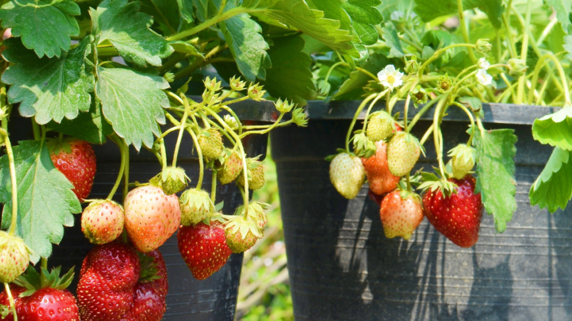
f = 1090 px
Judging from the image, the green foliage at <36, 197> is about 5.0 cm long.
